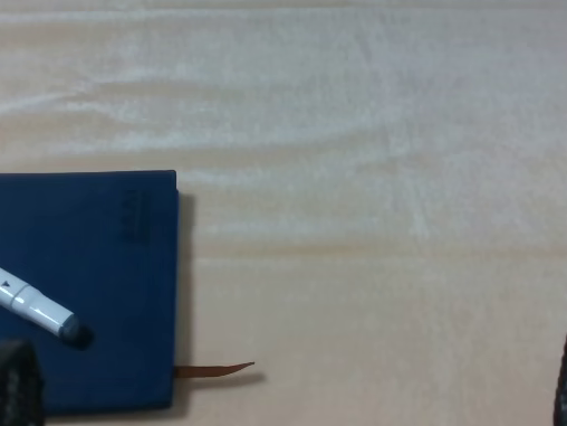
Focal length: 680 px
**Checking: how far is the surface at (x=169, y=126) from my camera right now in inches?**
19.4 inches

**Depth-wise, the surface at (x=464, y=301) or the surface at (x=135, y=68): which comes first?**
the surface at (x=464, y=301)

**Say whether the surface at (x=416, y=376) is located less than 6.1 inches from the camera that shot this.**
no

